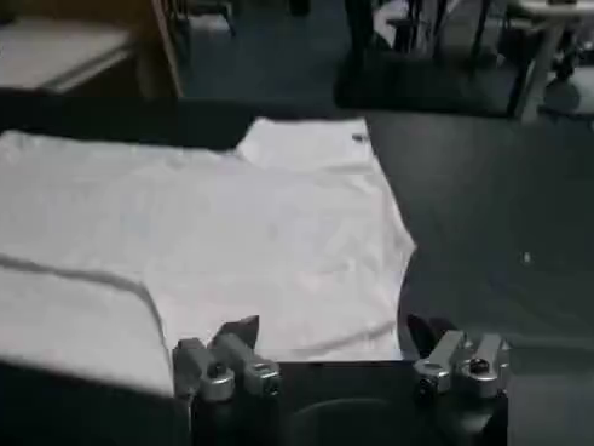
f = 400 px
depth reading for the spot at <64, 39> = 1186 mm
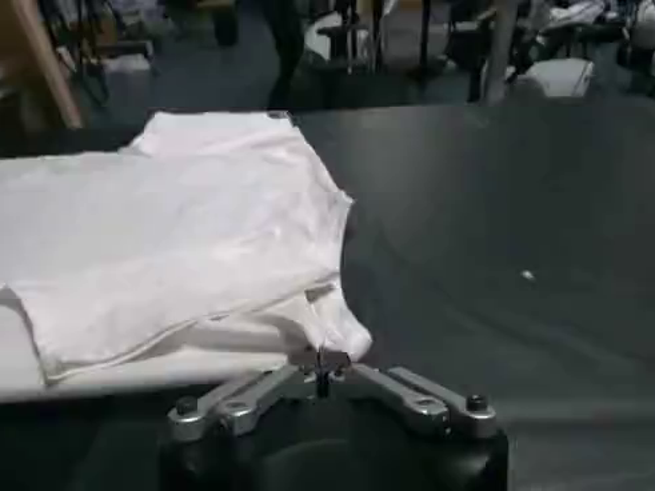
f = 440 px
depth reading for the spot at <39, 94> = 1124 mm
